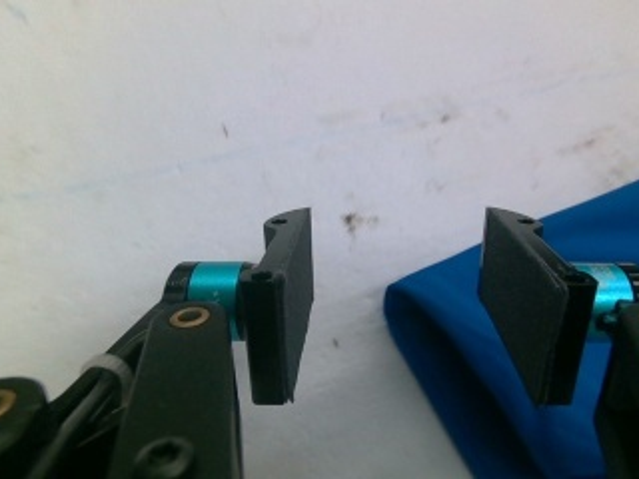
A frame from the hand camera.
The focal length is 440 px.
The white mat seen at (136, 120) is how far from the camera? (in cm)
15.9
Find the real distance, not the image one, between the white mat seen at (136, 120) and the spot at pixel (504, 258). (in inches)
5.2
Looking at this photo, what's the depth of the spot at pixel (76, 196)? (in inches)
5.5
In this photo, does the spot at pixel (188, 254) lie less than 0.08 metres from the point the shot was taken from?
No
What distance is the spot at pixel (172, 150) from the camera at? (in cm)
15.4
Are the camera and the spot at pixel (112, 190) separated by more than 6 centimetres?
Yes
